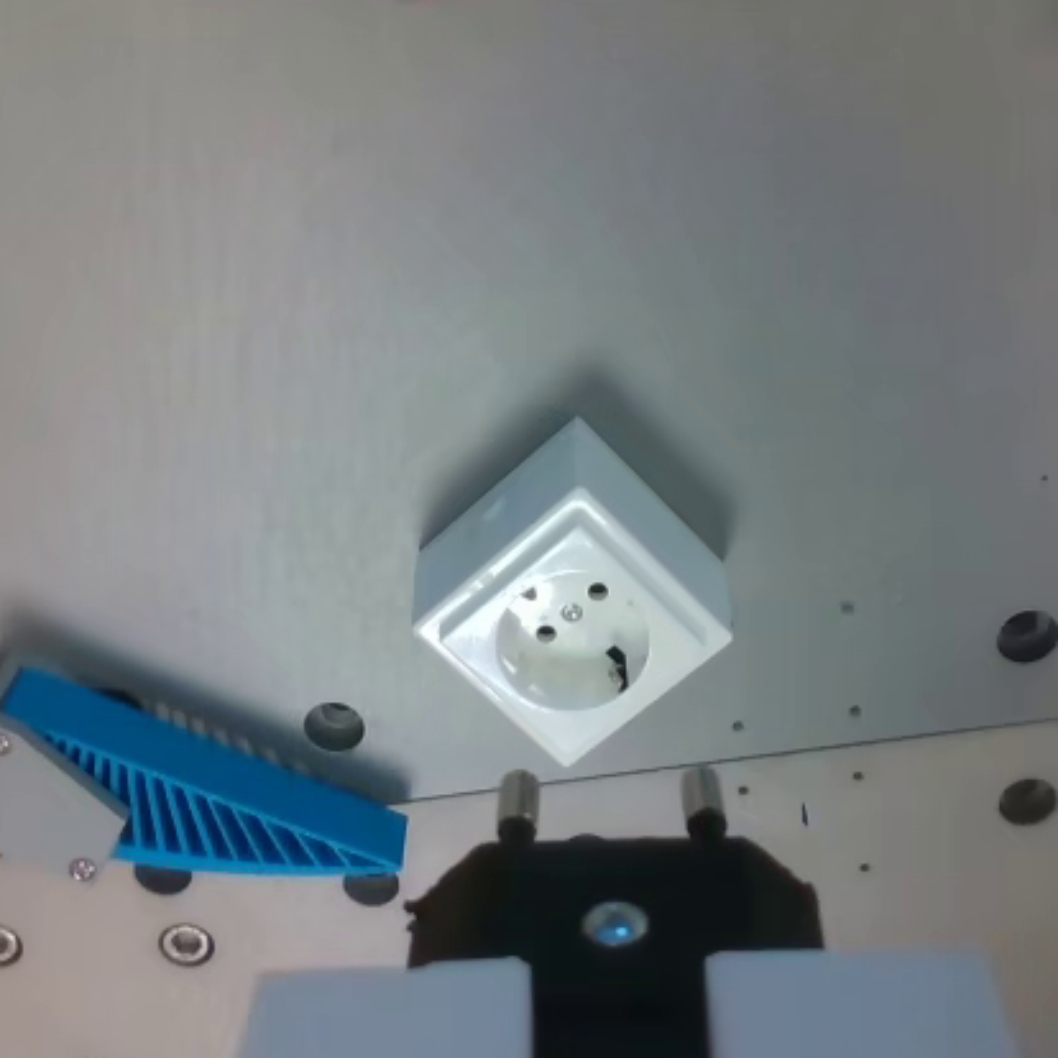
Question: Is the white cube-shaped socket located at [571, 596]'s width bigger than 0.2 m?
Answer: No

